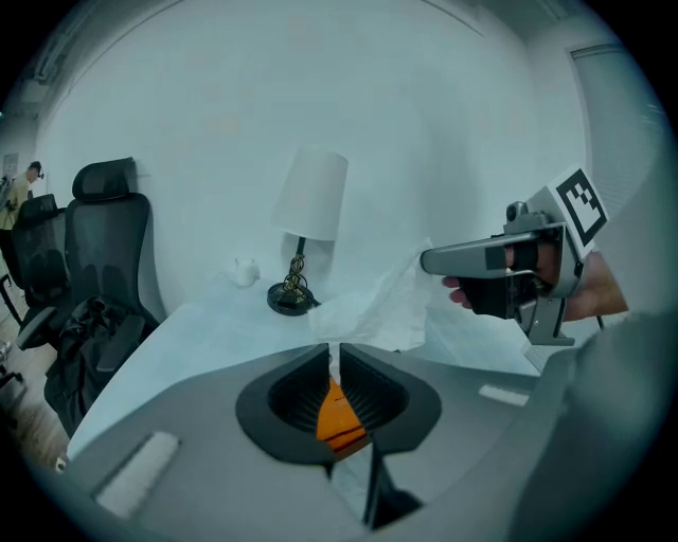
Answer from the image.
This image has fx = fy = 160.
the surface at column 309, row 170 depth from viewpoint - 27 centimeters
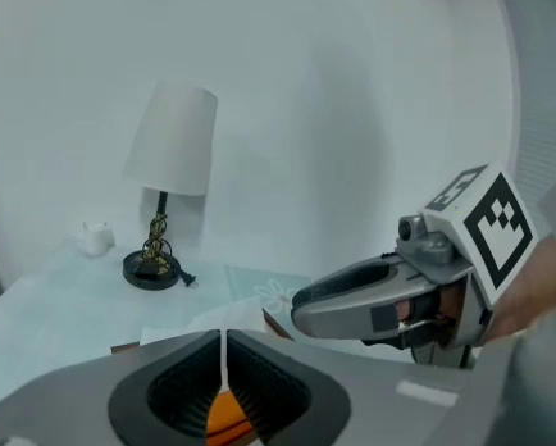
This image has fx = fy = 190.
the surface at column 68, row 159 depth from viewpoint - 28 centimeters
